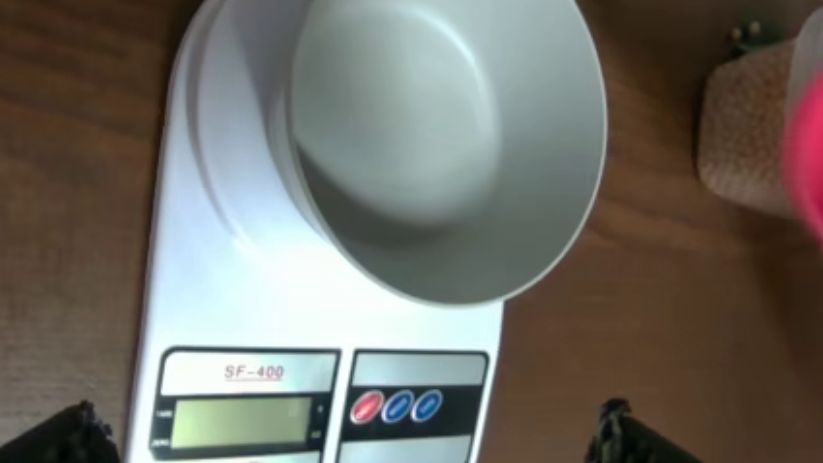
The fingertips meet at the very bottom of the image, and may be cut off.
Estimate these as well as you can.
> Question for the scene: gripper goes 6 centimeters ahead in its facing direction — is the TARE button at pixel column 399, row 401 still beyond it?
Yes.
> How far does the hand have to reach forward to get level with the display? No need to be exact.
10 centimeters.
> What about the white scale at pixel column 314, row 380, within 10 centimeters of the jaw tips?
No.
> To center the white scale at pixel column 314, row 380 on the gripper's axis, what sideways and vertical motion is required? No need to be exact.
1 centimeter left and 9 centimeters down.
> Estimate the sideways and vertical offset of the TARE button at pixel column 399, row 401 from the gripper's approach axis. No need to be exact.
Shift 2 centimeters right and 11 centimeters down.
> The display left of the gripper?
Yes.
